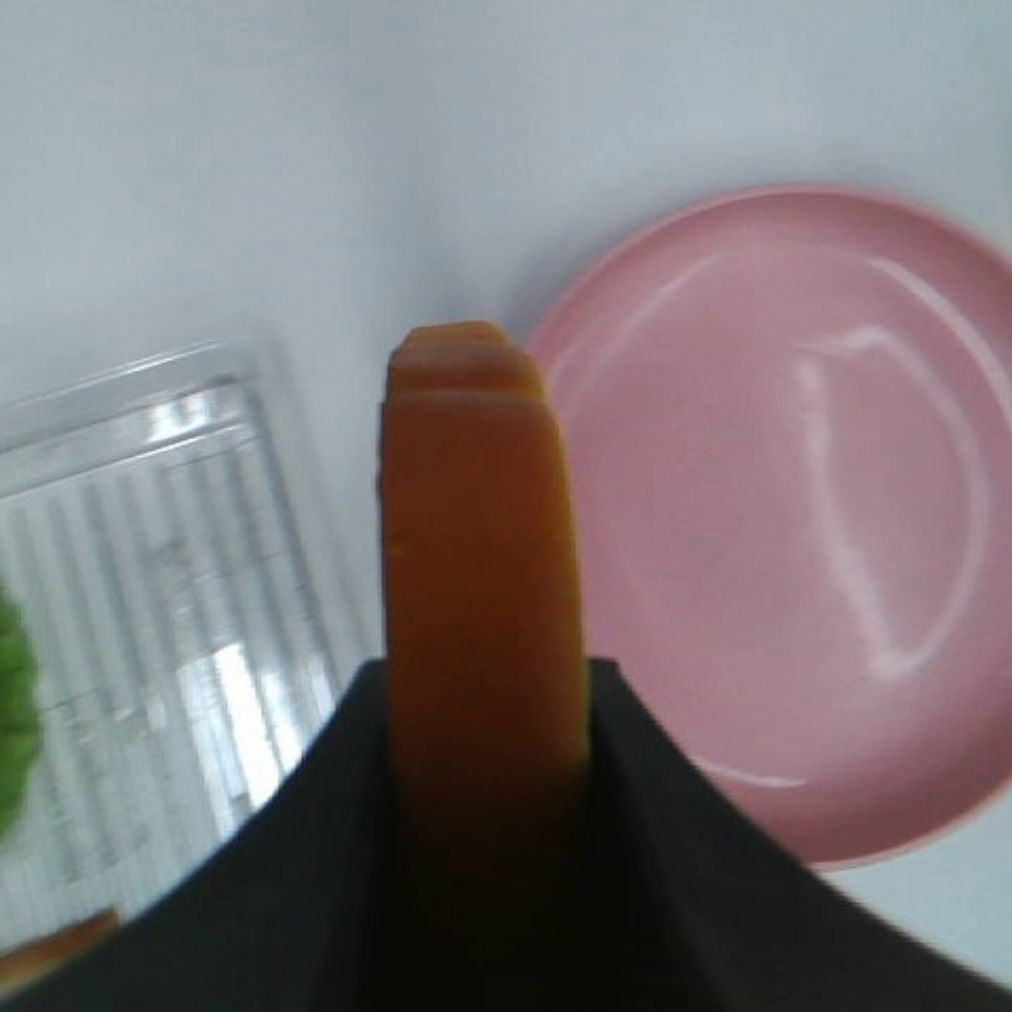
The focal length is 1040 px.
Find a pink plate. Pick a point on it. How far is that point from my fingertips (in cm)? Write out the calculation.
Where the fingertips would meet: pixel (480, 732), depth ≈ 12.1 cm
Pink plate: pixel (848, 473), depth ≈ 35.1 cm
Ahead = object depth − fingertip depth = 35.1 − 12.1 = 23.0 cm
Right of the fingertips ≈ 12.3 cm
Down from the fingertips ≈ -2.7 cm
Distance = √(ahead² + right² + down²) = √(23.0² + 12.3² + (-2.7)²) = 26.2 cm
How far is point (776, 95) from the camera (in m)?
0.363
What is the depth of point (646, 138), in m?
0.358
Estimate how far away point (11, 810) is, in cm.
31.5
